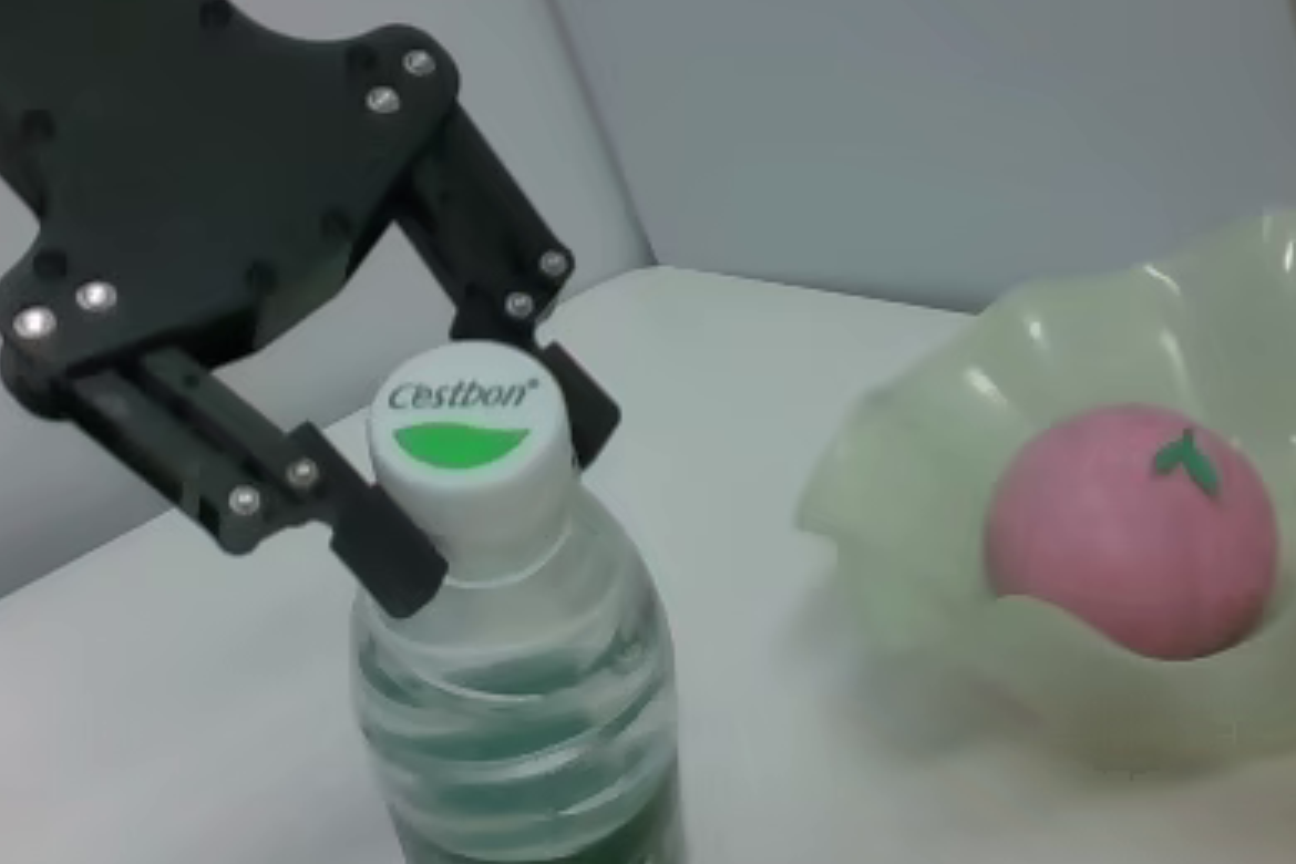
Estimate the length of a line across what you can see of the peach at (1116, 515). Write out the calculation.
Real size: about 6.6 cm
Edges: (1008, 468), (1275, 586)
Size in pixels = sqrt((1275 - 1008)^2 + (586 - 468)^2) = 292 px
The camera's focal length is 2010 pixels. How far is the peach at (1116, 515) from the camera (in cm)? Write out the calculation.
Depth = focal length * real size / size in pixels = 2010 * 6.6 / 292 = 45.4 cm
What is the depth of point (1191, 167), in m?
0.617
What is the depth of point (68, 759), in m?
0.651
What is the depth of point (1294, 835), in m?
0.411
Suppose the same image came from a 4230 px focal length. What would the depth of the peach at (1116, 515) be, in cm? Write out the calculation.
Depth = focal length * real size / size in pixels = 4230 * 6.6 / 292 = 95.6 cm
